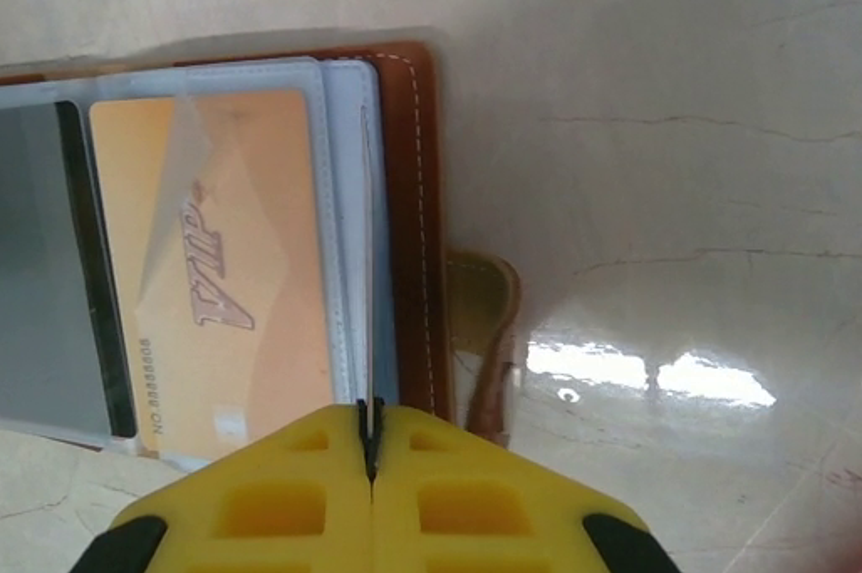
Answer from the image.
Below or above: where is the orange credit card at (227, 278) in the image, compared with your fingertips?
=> above
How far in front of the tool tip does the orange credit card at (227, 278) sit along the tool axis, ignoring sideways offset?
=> 51 mm
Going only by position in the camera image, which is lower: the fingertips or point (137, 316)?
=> the fingertips
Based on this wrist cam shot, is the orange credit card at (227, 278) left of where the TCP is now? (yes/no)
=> yes
